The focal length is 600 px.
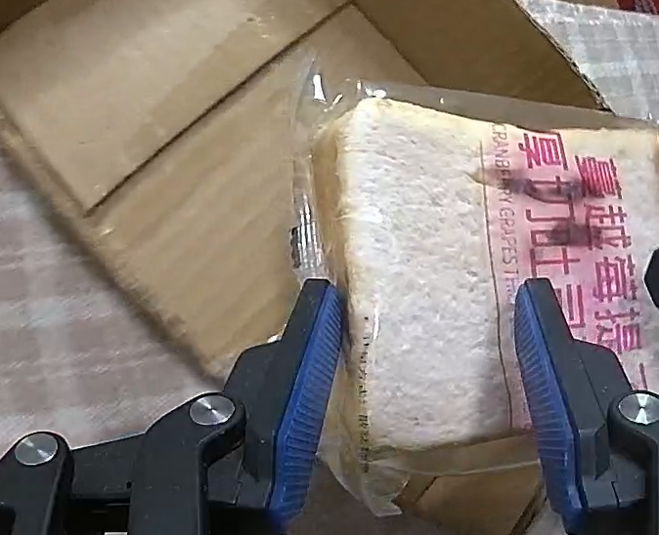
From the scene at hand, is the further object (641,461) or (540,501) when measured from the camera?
(540,501)

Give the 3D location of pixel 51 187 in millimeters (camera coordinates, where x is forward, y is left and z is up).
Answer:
(141, 71, 17)

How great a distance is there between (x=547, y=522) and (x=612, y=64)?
26.6 cm

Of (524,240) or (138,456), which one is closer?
(138,456)

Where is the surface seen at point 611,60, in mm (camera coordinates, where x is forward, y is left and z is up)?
(322, -172, 124)

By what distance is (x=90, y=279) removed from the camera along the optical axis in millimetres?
200

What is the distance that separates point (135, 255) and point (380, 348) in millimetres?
116

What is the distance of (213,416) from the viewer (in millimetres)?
86

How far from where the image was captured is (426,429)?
0.12 m

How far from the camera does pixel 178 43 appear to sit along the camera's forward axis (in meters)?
0.22

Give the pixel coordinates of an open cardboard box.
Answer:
[151, 40]

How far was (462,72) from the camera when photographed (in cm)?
24.9

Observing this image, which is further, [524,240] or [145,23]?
[145,23]

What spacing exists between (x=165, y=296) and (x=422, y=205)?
4.52 inches

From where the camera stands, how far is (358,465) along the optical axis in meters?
0.13

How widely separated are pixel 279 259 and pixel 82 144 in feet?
0.27

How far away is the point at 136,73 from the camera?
0.21 m

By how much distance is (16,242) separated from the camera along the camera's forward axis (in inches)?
7.54
